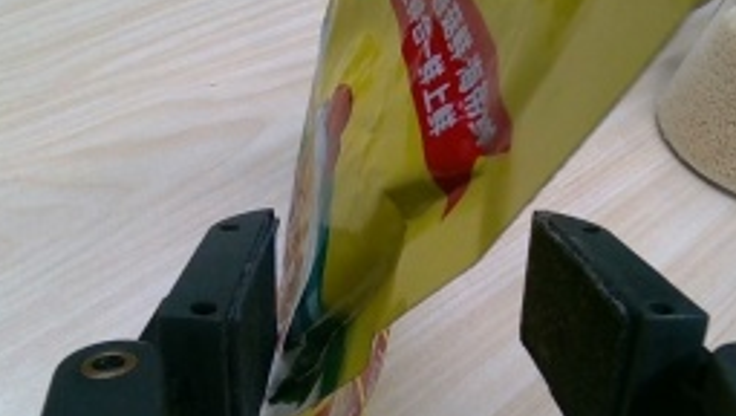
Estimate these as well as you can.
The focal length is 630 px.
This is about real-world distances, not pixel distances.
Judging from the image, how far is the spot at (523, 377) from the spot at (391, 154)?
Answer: 0.129 m
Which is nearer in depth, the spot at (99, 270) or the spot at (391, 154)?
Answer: The spot at (391, 154)
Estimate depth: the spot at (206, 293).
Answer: 0.080 m
